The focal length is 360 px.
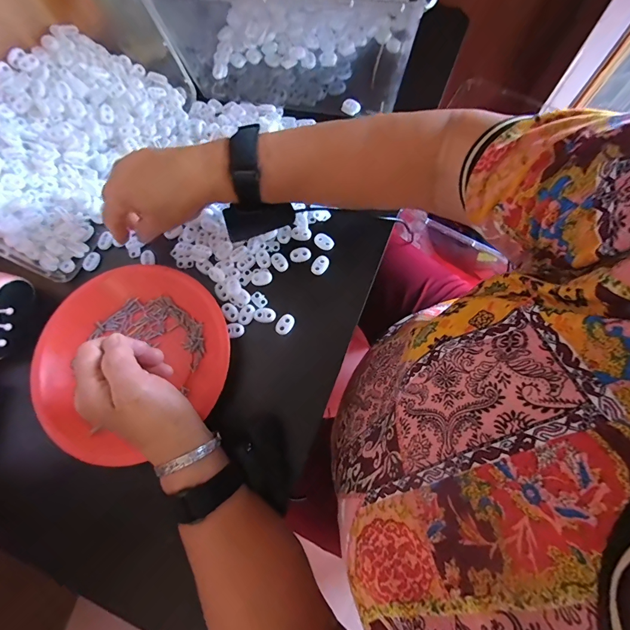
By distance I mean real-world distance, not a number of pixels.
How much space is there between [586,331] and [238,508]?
0.889 ft

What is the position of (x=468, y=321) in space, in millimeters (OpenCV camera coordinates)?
(106, 5, 247)

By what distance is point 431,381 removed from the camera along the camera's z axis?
0.813 feet

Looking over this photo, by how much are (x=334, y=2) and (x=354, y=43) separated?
2.55 inches

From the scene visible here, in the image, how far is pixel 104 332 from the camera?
1.273ft

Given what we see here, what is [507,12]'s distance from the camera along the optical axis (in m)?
0.547

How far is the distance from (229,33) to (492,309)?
20.08 inches

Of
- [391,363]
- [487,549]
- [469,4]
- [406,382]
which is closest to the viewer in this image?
[487,549]

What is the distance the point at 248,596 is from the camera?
0.885 ft

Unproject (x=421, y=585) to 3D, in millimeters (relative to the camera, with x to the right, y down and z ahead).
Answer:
(59, 149, 197)

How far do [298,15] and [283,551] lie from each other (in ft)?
2.078

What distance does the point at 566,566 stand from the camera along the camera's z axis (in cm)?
15.4

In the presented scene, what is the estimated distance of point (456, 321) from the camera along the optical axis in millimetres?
255

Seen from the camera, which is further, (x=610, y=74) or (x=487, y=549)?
(x=610, y=74)

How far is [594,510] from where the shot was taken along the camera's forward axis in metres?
0.152

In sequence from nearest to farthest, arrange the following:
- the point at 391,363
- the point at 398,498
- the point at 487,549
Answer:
the point at 487,549
the point at 398,498
the point at 391,363

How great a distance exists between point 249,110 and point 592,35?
0.514m

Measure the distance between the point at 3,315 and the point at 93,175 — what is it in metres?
0.183

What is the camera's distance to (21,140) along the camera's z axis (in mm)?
400

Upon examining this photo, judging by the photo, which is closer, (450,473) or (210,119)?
(450,473)

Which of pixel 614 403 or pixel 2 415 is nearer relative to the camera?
pixel 614 403

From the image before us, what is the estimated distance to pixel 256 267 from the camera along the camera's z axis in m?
0.401

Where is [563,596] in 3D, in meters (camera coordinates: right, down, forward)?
(0.104, 0.118, 0.150)
